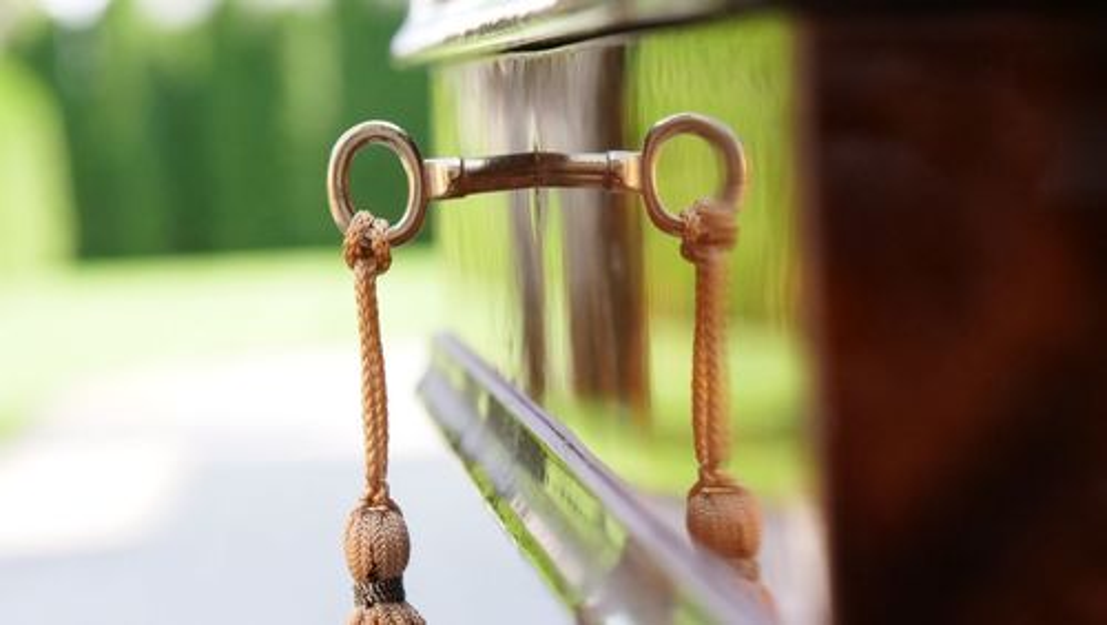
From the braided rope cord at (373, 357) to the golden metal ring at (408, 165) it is 5.4 centimeters.
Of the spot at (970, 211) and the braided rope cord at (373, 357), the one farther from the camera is the braided rope cord at (373, 357).
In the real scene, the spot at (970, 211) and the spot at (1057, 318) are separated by 2.0 centimeters, point to point.
